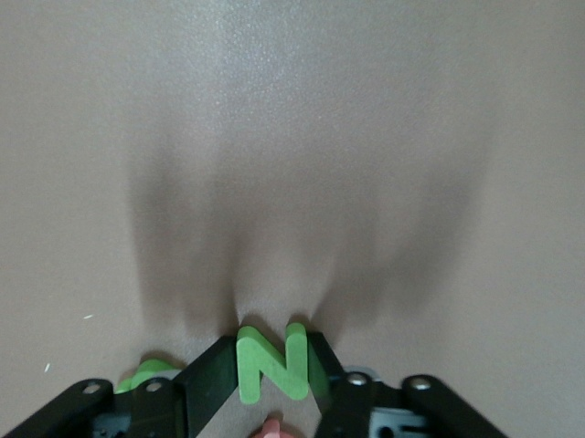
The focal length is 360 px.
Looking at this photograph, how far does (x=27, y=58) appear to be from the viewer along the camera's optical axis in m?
0.128

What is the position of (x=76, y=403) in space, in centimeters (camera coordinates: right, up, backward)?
(-6.0, -5.0, -9.5)

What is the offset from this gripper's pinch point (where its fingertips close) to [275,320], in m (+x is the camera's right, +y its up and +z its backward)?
(0.003, 0.017, 0.012)

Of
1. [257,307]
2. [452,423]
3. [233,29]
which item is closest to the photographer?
[452,423]

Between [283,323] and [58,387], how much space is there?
0.346ft

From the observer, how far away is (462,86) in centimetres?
13.3

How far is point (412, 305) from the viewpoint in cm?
15.2

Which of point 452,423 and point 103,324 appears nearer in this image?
point 452,423

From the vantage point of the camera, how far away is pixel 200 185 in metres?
0.139

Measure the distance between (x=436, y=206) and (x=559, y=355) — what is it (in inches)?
3.65

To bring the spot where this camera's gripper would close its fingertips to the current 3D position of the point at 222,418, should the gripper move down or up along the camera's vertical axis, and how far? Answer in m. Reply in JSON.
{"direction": "down", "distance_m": 0.032}

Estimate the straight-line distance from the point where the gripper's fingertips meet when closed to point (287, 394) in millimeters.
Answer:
22

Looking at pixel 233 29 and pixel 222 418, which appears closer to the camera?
pixel 233 29

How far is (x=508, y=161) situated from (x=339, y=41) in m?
0.081

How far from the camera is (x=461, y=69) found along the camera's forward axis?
5.19 inches

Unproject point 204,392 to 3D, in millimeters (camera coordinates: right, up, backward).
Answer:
(-30, -57, -116)

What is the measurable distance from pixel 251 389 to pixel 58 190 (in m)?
0.113

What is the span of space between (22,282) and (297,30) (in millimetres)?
150

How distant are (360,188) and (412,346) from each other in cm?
7.5

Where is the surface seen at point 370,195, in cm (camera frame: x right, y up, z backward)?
(3.0, 1.0, -14.1)

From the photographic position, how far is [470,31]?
0.129m

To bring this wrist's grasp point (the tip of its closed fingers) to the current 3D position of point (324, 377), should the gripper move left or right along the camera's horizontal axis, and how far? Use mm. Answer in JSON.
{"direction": "right", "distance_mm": 21}

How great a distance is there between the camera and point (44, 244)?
14.3 centimetres

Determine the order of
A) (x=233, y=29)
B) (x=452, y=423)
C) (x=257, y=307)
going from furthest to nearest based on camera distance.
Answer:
(x=257, y=307) > (x=233, y=29) > (x=452, y=423)

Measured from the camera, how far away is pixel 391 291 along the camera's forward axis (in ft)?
0.493

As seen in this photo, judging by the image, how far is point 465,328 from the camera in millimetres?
155
